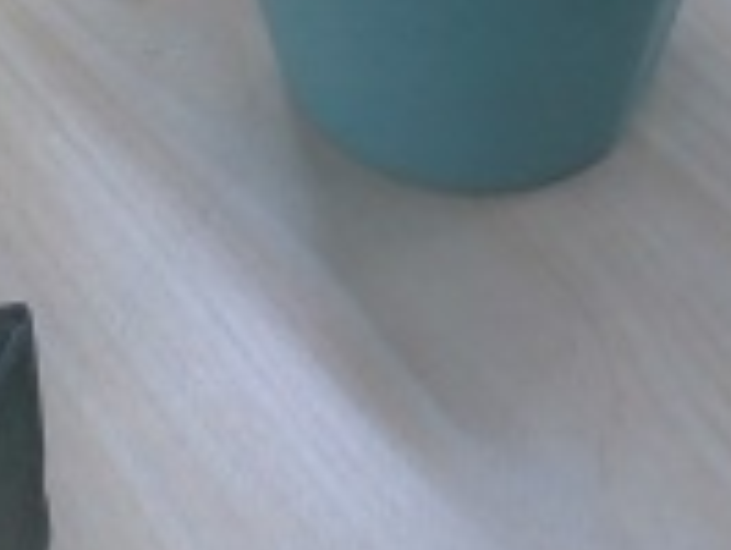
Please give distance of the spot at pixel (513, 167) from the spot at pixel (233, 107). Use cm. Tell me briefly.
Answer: I get 5.5 cm.
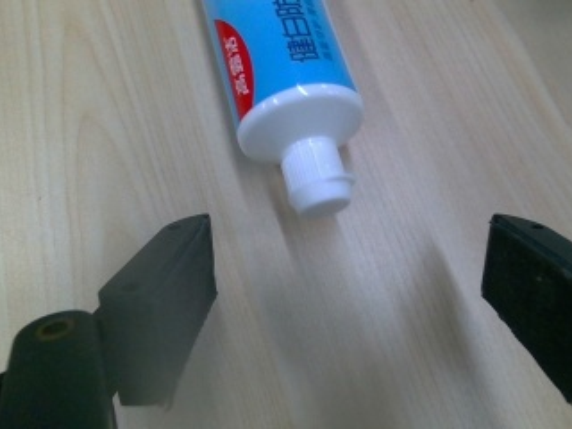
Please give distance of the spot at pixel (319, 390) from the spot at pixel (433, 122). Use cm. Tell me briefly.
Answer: I get 9.7 cm.
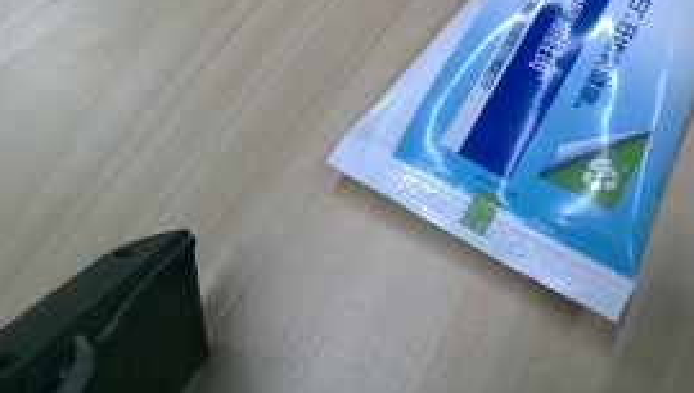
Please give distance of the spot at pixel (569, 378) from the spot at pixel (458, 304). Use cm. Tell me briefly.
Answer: I get 2.3 cm.
